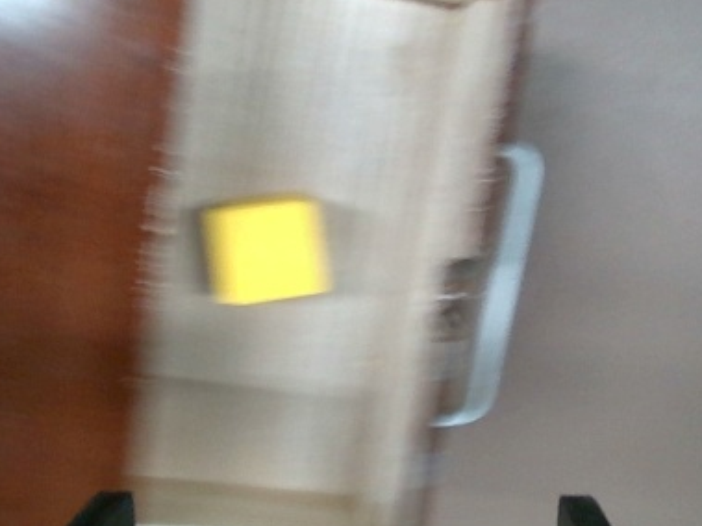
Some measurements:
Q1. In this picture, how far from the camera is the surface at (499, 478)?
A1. 591 millimetres

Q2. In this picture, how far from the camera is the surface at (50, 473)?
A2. 341 millimetres

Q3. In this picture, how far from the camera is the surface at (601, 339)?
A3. 571 millimetres

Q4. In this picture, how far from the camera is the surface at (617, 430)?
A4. 587 millimetres

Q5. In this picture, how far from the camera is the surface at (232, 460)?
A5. 437 millimetres

